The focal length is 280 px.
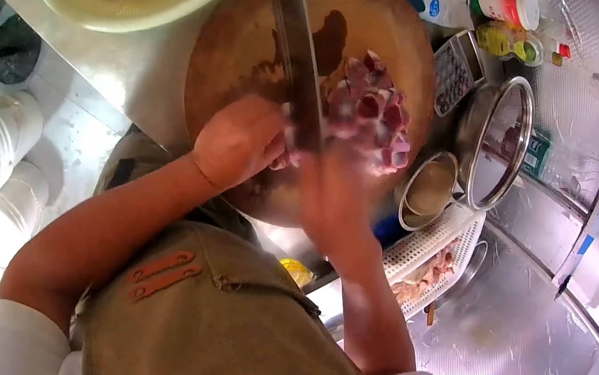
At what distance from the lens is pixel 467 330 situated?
124.8 cm

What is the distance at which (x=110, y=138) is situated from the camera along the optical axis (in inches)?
37.17

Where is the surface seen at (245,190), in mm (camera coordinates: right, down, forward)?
(-75, 4, 383)

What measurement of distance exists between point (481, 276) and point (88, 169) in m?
2.089

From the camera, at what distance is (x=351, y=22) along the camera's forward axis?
327 mm

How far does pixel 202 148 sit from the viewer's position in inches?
11.07

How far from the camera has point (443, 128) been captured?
568 mm

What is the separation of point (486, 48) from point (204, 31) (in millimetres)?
639

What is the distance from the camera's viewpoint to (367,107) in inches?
13.50

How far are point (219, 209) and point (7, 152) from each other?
2.600 feet

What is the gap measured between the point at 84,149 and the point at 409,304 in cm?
138.1

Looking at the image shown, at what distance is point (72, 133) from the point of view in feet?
2.760

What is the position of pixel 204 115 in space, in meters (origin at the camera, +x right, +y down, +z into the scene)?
(-0.113, -0.088, 0.314)

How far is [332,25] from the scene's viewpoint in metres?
0.319

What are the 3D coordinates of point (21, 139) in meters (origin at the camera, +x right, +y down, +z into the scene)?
(-0.920, -0.172, 0.562)

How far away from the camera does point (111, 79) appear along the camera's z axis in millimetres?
283

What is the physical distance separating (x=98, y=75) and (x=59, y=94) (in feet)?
2.604

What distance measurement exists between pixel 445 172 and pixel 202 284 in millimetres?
584
